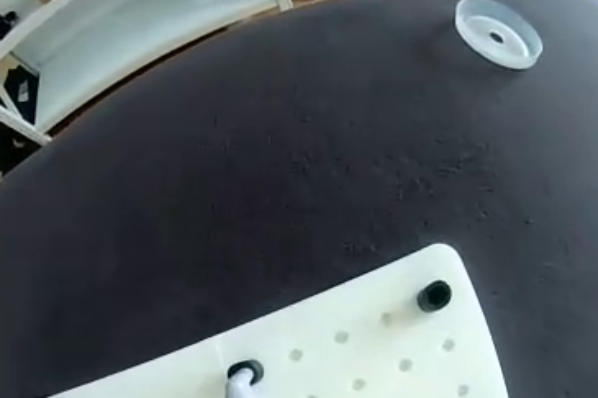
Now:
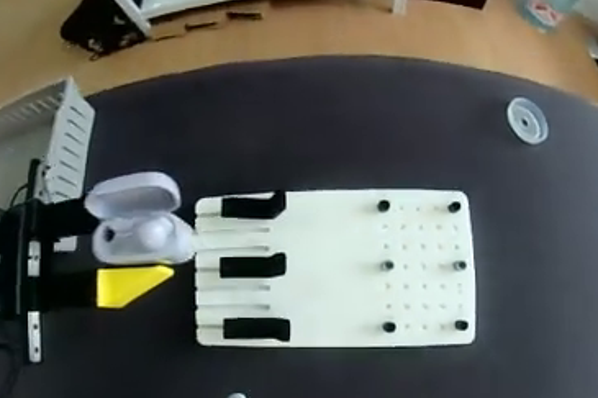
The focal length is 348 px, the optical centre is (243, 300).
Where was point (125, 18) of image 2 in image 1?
[23, 139]
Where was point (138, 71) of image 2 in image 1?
hidden
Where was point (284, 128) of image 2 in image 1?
[49, 266]
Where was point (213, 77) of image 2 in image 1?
out of view
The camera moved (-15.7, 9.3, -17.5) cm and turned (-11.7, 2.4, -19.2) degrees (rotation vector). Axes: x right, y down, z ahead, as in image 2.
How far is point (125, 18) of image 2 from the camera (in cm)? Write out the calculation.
Match in image 1: (23, 139)
Lens distortion: too large to triangulate
Depth ≈ 111.1 cm
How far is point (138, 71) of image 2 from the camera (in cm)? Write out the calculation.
Match in image 1: hidden, so can't triangulate
Depth ≈ 124.8 cm
